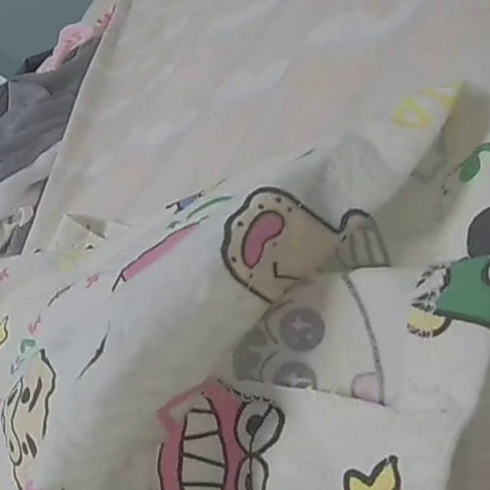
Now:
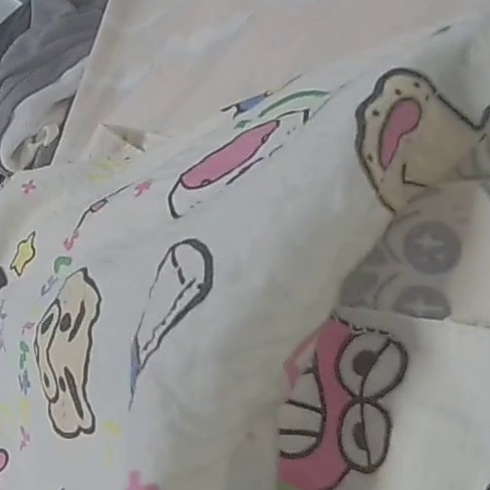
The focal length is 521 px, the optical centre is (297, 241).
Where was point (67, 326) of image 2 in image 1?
[27, 398]
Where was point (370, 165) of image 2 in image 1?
[234, 265]
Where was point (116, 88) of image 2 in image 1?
[84, 174]
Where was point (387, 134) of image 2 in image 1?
[251, 240]
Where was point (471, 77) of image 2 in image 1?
[329, 191]
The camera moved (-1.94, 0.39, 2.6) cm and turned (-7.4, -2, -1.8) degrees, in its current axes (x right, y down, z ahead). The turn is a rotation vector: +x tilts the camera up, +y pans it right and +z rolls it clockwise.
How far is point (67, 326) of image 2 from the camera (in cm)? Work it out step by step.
Same point in image 1: (27, 398)
Lens distortion: too large to triangulate
Depth ~ 13.2 cm
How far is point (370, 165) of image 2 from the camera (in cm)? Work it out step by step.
Same point in image 1: (234, 265)
Lens distortion: small
Corrected for the turn = (234, 265) rotated by (7.4, 2, 1.8) degrees = (253, 196)
Shift in x = 253 - 370 = -117 px
Pixels from centre = 253 - 297 = -44 px
Depth = (focal length * move right - pixels from centre * move ahead) / shift = (521 * (-1.94) - (-44) * 2.6) / (-117) = (-1010.74 - (-114.4)) / (-117) = -896.34 / (-117) = 7.7 cm
